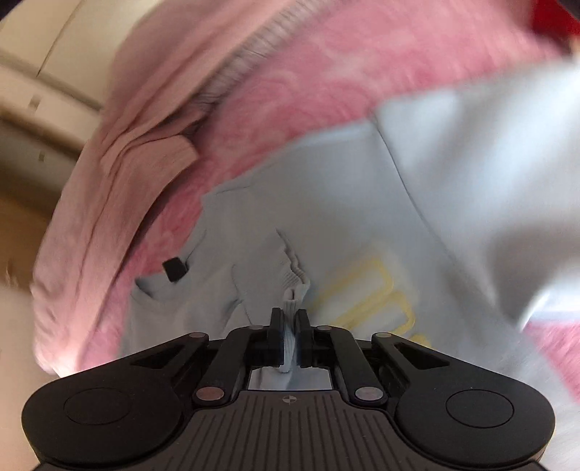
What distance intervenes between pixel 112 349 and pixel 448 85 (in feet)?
1.785

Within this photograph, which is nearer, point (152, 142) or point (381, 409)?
point (381, 409)

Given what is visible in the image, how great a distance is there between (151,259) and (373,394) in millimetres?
349

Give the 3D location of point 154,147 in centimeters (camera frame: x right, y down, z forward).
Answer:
(-20.2, -15.8, 35.4)

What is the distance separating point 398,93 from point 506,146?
10.0 cm

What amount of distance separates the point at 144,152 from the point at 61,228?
22.5cm

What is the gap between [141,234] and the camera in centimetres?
38.3

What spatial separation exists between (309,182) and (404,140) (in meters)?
0.076

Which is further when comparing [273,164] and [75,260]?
[75,260]

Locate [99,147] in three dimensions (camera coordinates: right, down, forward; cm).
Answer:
(-29.8, -16.4, 32.8)

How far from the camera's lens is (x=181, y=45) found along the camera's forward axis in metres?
0.298

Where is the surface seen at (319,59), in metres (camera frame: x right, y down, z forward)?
(0.037, -0.223, 0.256)

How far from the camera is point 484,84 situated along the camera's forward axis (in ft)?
0.429

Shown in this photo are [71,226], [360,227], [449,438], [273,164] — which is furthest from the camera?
[71,226]

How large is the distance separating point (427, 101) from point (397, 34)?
0.121m

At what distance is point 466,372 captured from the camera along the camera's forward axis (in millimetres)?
57

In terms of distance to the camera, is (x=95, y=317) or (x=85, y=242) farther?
(x=95, y=317)

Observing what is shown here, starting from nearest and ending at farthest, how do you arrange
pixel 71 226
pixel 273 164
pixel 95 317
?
pixel 273 164 < pixel 71 226 < pixel 95 317

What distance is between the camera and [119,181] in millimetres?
340

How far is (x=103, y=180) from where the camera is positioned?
0.333 m

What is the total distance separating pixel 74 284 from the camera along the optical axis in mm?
387

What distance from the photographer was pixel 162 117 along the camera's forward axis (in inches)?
14.20

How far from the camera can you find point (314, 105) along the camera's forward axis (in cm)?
23.4
